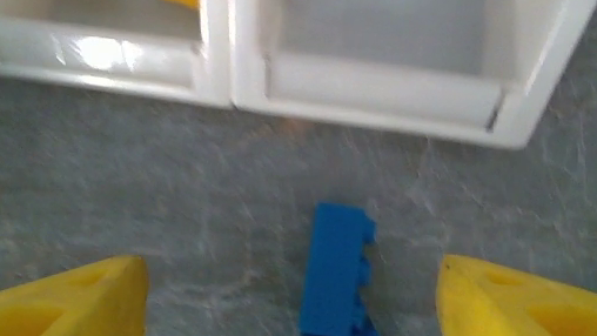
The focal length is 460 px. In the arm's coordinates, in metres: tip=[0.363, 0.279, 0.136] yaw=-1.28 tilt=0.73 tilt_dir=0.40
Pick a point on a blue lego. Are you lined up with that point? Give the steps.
Blue lego: at (336, 268)
Going straight down, the gripper lands at: (315, 256)
Offset right in the image ≈ 0.008 m
Offset up in the image ≈ -0.004 m
Image right, in the arm's axes = (cos(yaw), sin(yaw)) = (cos(-1.28), sin(-1.28)) = (0.287, -0.958)
Image up, in the arm's axes = (-sin(yaw), cos(yaw)) = (0.958, 0.287)
Move = offset right * image right + offset up * image up = 0.008 * (0.287, -0.958) + (-0.004) * (0.958, 0.287) = (-0.002, -0.009) m
Goal = tip + move = (0.363, 0.279) + (-0.002, -0.009) = (0.361, 0.270) m
Distance to move = sqrt((-0.002)^2 + (-0.009)^2) = 0.009 m
Lined up (within 0.02 m)? 0.009 < 0.02, so yes
